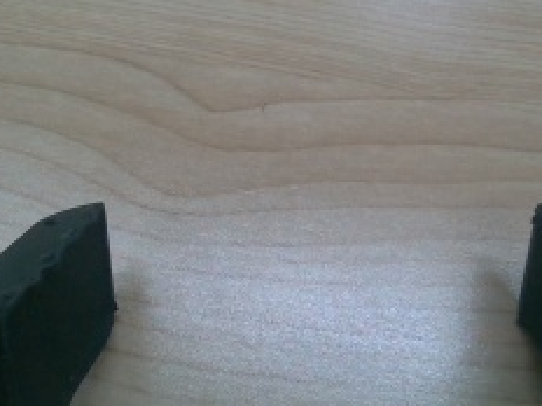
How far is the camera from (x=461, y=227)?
4.37 inches

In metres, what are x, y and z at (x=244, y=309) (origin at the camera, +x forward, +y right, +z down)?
(0.103, -0.005, 0.021)

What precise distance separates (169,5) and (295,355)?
103mm

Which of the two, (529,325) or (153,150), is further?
(153,150)

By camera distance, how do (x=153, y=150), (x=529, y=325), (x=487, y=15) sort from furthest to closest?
1. (x=487, y=15)
2. (x=153, y=150)
3. (x=529, y=325)

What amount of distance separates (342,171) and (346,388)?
0.048 meters

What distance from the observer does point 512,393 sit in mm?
95

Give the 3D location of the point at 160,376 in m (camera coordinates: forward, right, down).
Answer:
(0.097, -0.021, 0.033)

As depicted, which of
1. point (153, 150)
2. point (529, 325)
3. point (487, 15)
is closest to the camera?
point (529, 325)

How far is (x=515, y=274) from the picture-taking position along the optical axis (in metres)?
0.106

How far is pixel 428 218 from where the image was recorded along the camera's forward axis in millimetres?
112

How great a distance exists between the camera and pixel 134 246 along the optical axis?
0.358ft

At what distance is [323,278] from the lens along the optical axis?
0.106 metres

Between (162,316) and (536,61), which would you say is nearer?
(162,316)

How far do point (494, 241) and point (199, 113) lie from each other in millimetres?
74

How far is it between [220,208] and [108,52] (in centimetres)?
5.7

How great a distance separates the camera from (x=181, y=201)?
114 millimetres

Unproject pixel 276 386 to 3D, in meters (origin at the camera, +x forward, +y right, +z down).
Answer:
(0.096, 0.001, 0.035)

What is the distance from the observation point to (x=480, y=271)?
0.106m

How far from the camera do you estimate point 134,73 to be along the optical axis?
0.432ft

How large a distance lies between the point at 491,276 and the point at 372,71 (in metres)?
0.059
